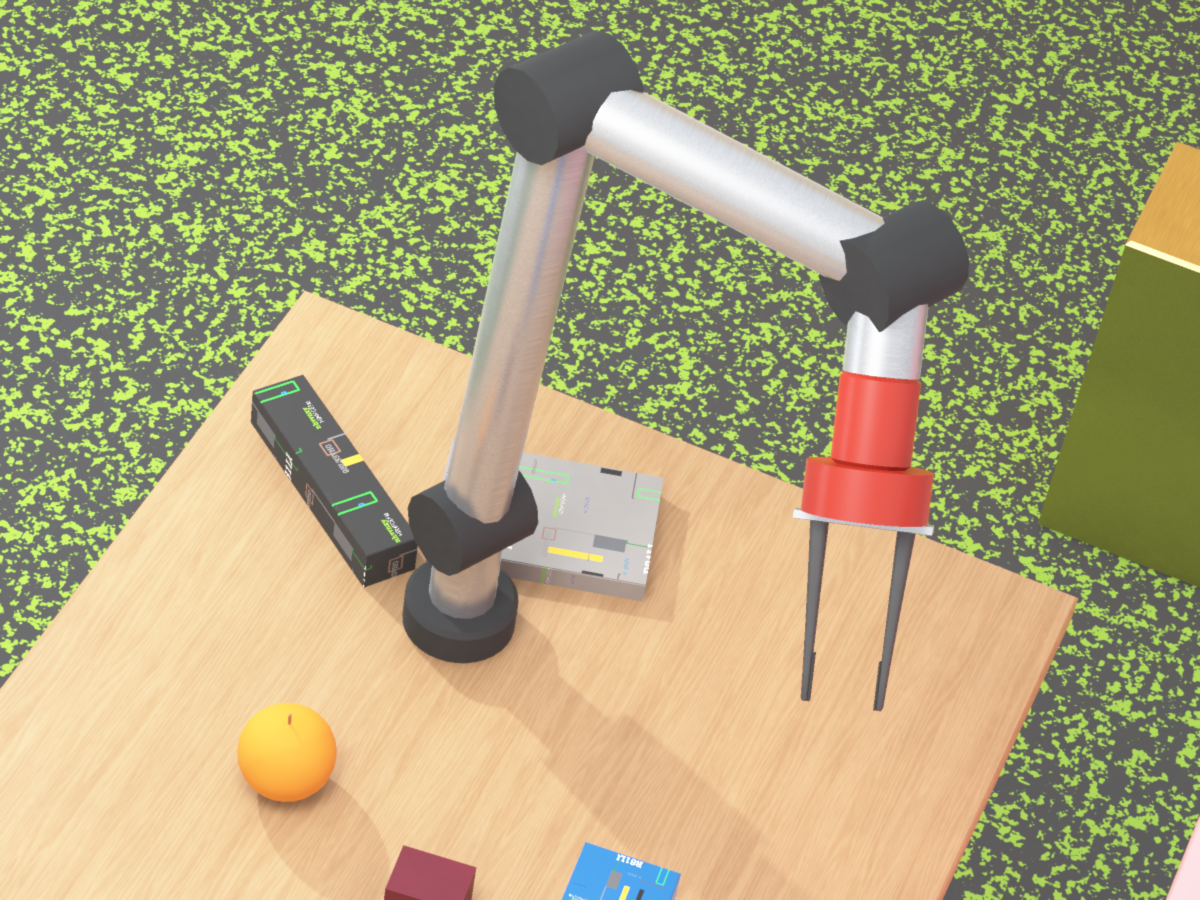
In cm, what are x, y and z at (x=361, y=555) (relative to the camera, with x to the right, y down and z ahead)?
(-18.4, 8.2, 261.0)

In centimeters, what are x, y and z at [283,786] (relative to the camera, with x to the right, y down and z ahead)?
(-22.8, 24.3, 243.7)

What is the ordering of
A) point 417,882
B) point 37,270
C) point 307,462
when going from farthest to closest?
point 37,270, point 307,462, point 417,882

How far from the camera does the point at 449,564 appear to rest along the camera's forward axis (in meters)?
2.508

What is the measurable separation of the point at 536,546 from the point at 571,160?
20.53 inches

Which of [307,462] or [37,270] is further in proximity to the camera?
[37,270]

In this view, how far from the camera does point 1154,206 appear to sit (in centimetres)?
345.9

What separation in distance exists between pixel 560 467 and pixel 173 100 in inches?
57.98

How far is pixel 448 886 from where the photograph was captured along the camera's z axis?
2395 mm

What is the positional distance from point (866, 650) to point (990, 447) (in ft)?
3.893

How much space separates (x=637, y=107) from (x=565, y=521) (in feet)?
1.884

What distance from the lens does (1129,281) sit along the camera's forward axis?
344.7cm

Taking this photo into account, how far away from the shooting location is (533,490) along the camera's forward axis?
8.843 ft

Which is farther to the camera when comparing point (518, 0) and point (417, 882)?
point (518, 0)

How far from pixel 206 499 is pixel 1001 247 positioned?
1.600 metres

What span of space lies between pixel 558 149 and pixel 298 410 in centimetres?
59.6

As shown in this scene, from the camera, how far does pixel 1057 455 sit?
12.476 ft

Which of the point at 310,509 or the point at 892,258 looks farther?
the point at 310,509

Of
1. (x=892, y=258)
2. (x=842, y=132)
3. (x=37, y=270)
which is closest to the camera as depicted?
(x=892, y=258)

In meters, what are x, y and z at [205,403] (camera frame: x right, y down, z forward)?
(-0.432, -0.051, 3.700)

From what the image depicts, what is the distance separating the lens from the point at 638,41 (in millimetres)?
4222

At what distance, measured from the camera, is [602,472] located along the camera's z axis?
8.917 feet

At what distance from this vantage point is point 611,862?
2273 millimetres
